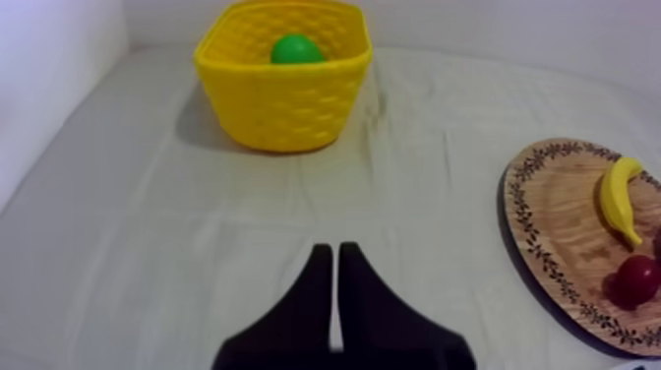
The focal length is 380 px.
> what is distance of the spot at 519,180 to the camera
409 mm
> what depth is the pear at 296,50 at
491 mm
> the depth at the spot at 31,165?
419 mm
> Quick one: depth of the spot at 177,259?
334 mm
